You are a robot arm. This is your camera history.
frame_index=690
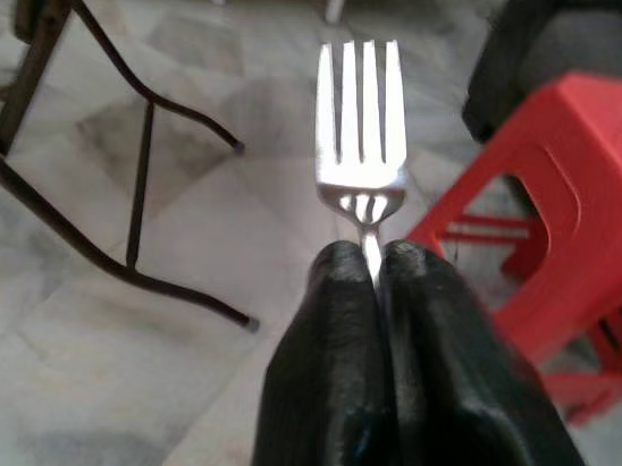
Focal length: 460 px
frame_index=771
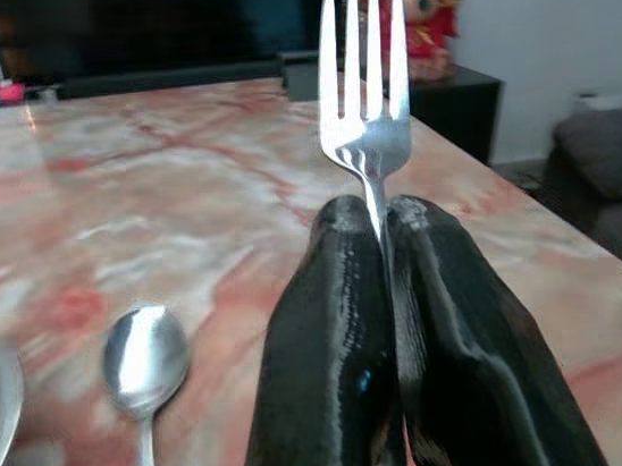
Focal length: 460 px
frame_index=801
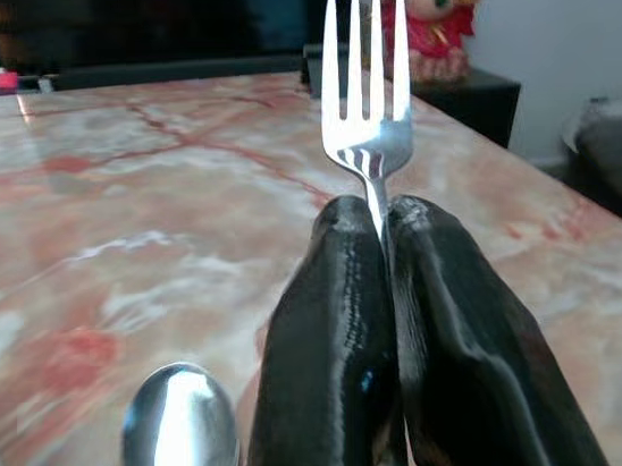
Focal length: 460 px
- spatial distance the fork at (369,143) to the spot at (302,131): 410mm.
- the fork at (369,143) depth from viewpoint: 114mm.
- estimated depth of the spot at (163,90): 762mm.
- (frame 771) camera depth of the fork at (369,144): 115mm.
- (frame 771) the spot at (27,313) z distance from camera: 282mm.
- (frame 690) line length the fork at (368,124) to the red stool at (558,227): 508mm.
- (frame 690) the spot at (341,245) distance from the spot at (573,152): 551mm.
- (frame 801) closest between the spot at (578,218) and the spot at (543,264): The spot at (543,264).
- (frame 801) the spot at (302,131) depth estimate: 513mm.
